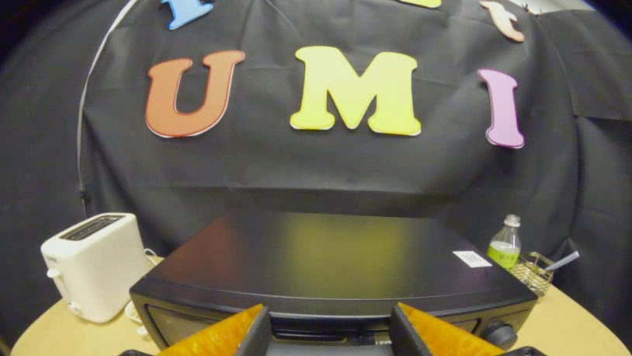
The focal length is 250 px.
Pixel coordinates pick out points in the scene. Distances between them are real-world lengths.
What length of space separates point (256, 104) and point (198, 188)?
29.0cm

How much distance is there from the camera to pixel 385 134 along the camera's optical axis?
63.3 cm

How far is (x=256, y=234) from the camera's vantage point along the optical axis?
25.2cm

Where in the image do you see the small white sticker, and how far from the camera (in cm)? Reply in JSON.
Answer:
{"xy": [472, 257], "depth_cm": 19.7}

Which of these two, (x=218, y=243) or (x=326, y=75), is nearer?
(x=218, y=243)

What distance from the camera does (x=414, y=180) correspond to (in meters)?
0.62

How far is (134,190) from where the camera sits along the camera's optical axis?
60.4 cm

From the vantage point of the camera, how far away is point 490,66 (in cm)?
64.5

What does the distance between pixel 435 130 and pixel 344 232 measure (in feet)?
1.69

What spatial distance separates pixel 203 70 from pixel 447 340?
81.8 cm

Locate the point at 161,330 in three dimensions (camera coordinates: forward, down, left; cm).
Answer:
(13.8, 12.9, 12.8)

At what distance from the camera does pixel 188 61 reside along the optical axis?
24.96 inches

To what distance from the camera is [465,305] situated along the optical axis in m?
0.13

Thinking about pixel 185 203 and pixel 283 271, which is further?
pixel 185 203

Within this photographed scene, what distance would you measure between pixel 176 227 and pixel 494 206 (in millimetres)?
917

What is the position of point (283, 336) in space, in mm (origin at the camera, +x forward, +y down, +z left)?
(120, 105, 21)

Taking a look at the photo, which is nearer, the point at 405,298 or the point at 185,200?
the point at 405,298

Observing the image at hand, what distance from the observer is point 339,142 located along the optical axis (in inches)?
24.83
